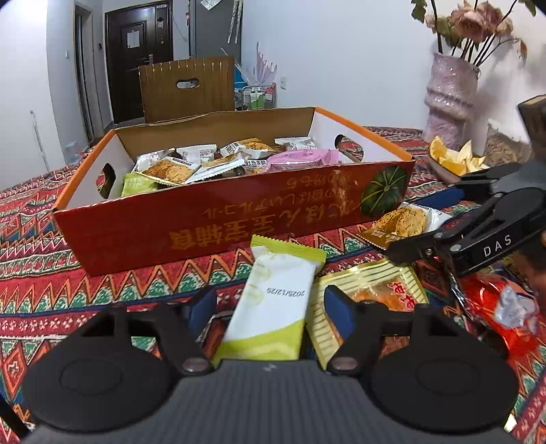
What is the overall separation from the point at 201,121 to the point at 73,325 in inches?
12.17

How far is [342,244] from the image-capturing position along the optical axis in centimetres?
22.3

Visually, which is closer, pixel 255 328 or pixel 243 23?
pixel 255 328

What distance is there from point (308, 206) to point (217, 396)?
6.88 inches

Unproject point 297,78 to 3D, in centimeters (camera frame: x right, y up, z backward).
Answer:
(16.2, 91.7, -137.4)

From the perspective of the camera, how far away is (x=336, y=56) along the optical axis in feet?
3.211

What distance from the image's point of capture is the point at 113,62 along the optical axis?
9.611 feet

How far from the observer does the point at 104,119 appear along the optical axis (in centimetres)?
316.5

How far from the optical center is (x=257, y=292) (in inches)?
5.84

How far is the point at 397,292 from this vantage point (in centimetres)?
16.2

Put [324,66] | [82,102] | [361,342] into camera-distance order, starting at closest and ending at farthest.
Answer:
[361,342] < [324,66] < [82,102]

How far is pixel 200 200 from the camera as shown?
0.171 metres

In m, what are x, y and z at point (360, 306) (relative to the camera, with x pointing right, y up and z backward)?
(0.037, -0.033, -0.098)

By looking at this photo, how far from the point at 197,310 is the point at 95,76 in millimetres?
4233

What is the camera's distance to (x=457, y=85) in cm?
38.3

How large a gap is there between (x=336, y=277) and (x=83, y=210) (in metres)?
0.189

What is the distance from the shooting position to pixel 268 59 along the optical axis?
1.686 m

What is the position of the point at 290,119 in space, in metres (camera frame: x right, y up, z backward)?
(0.031, 0.173, -0.381)

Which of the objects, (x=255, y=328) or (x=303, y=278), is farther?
(x=303, y=278)

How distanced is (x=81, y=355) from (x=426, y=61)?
3.044 feet

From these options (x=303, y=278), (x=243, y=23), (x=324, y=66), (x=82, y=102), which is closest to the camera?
(x=303, y=278)

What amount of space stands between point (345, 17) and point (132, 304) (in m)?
1.262
